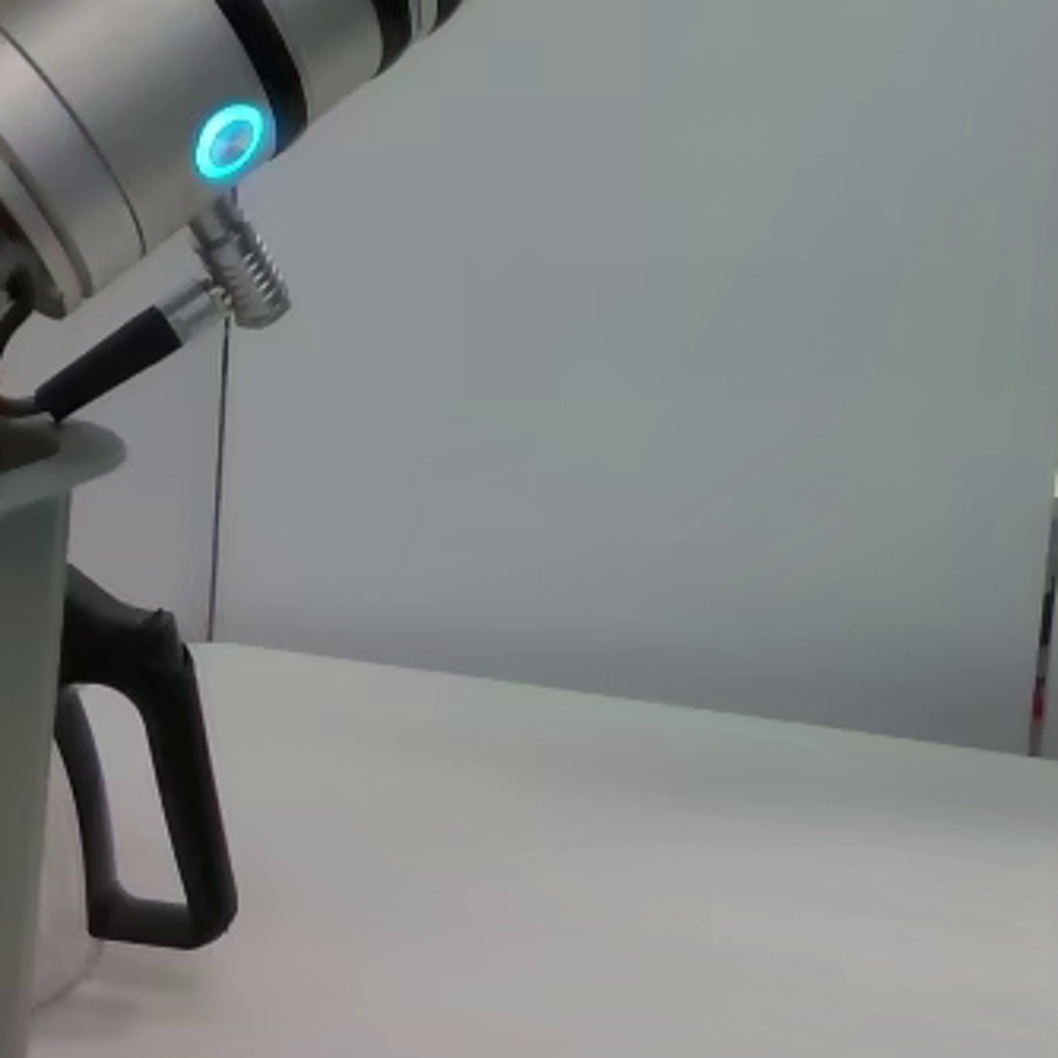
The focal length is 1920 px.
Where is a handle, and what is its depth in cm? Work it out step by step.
Pixel: (118, 647)
Edges: (105, 594), (170, 946)
Span in pixels = sqrt((170 - 105)^2 + (946 - 594)^2) = 358 px
Real span ≈ 10.0 cm
Distance from the camera = focal length * real span / span in pixels = 1920 * 10.0 / 358 = 53.6 cm
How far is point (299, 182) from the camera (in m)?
0.889
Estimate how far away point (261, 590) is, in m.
0.915
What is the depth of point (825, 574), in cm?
87.3
